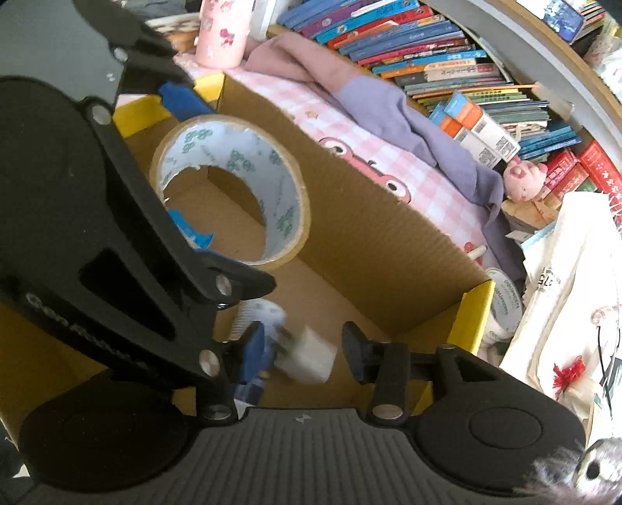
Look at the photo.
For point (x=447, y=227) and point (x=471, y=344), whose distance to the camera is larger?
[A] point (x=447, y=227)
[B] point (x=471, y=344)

A

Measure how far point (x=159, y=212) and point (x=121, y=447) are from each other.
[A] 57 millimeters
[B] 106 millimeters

A

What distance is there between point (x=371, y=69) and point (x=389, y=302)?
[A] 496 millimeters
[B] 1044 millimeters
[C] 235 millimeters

A

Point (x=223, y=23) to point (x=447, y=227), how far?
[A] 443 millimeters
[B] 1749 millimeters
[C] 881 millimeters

A

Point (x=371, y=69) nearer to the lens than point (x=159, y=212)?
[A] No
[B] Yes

A

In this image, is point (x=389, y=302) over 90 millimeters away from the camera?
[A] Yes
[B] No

A

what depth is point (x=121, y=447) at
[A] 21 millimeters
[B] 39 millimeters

B

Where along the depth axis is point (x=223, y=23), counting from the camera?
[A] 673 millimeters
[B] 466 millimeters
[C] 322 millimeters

C

